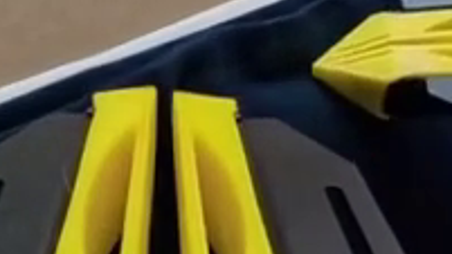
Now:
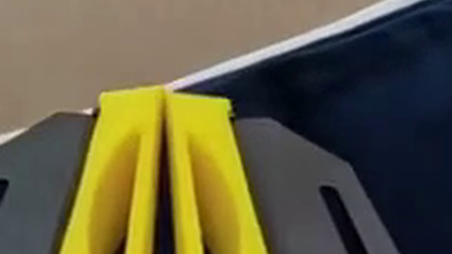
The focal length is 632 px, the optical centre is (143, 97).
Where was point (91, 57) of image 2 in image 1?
[38, 6]
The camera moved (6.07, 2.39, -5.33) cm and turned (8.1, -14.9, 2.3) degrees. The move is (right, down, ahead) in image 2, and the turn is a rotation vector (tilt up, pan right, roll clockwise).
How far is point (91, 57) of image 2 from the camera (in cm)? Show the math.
In image 1: (38, 6)
Lens distortion: small
Without the rotation = (38, 6) rotated by (-8.1, 14.9, -2.3) degrees = (202, 98)
Shift in x = 202 - 91 = 111 px
Pixels from centre = 202 - 143 = 59 px
Depth = (focal length * move right - pixels from centre * move ahead) / shift = (632 * 6.07 - 59 * (-5.33)) / 111 = (3836.24 - (-314.47)) / 111 = 4150.71 / 111 = 37.4 cm
